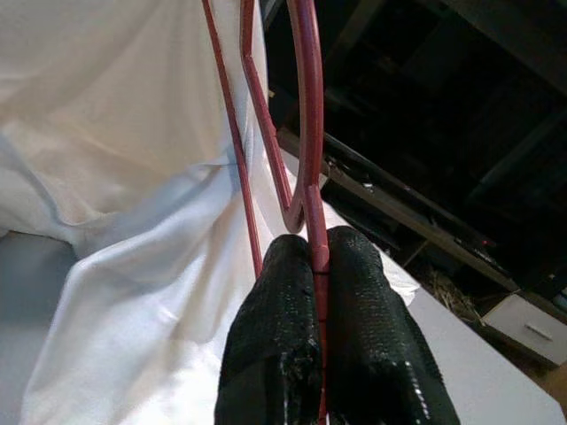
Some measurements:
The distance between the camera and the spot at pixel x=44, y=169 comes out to 10.9 in.
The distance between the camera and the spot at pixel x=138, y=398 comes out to 8.0 in.
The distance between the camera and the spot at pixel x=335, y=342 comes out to 2.6 in.
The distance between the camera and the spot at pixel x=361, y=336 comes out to 2.4 in.
